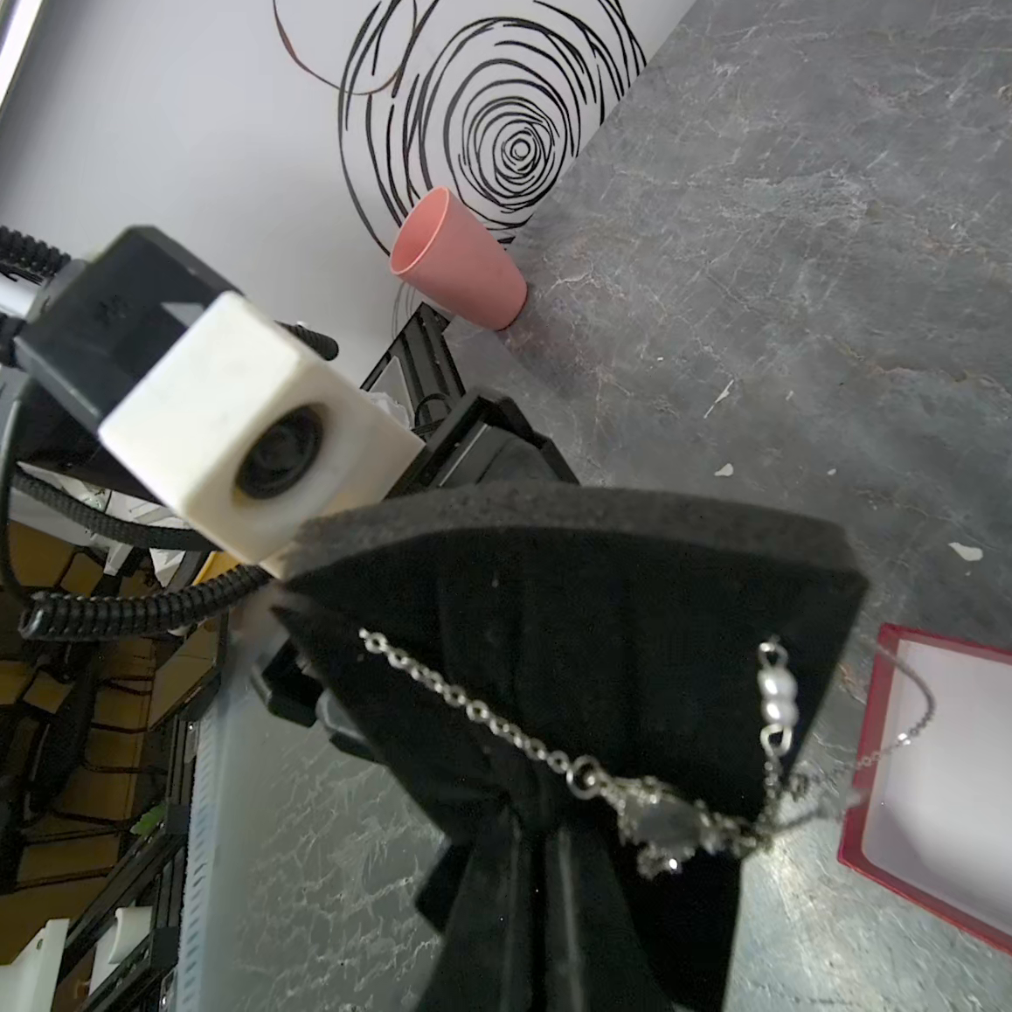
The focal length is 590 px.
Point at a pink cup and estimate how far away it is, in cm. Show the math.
Pixel: (450, 256)
Opposite edges: (429, 297), (491, 236)
Size in the image = √((491 - 429)² + (297 - 236)²) = 87 px
True size ≈ 7.0 cm
Distance = focal length × true size / size in the image = 590 × 7.0 / 87 = 47.5 cm
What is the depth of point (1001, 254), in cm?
26.4
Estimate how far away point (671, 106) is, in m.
0.481
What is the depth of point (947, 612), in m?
0.232
